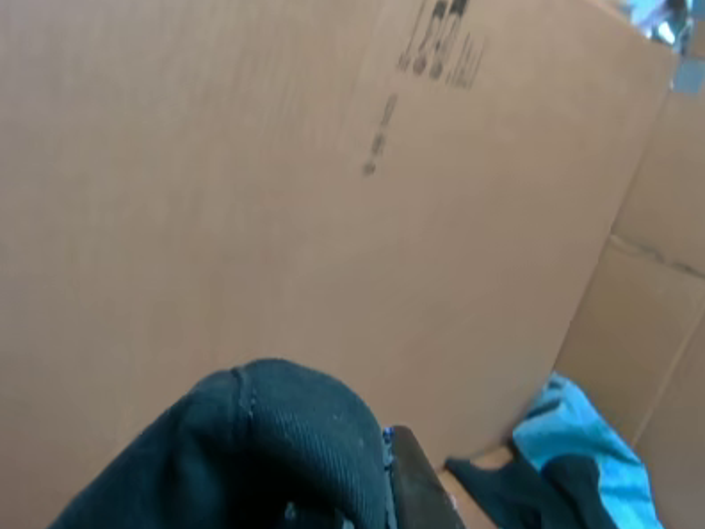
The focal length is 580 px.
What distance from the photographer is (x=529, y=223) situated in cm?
76.6

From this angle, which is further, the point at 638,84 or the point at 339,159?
the point at 638,84

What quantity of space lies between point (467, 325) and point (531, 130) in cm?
27.3

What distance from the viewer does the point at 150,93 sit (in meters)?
0.380

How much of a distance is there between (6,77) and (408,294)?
45.3cm

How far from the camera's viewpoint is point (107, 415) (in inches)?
19.25

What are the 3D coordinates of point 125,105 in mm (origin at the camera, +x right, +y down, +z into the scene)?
(-146, -103, 374)

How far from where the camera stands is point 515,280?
32.11 inches

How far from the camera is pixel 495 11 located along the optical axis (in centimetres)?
54.1

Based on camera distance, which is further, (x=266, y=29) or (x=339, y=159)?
(x=339, y=159)

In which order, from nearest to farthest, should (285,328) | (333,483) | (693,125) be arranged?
1. (333,483)
2. (285,328)
3. (693,125)

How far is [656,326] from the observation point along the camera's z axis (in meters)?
0.909

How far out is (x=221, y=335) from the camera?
20.60 inches

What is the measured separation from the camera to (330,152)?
0.498 m

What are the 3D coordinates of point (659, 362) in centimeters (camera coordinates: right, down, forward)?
(49.1, 15.6, 90.8)

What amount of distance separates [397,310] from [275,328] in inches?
6.69

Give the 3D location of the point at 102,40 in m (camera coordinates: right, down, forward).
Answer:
(-0.151, -0.136, 0.348)

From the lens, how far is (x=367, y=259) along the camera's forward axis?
1.955 feet

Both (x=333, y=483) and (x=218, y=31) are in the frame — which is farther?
(x=218, y=31)

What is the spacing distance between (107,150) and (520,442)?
34.21 inches

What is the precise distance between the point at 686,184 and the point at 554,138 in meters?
0.304

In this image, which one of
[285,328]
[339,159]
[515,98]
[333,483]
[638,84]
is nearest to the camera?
[333,483]
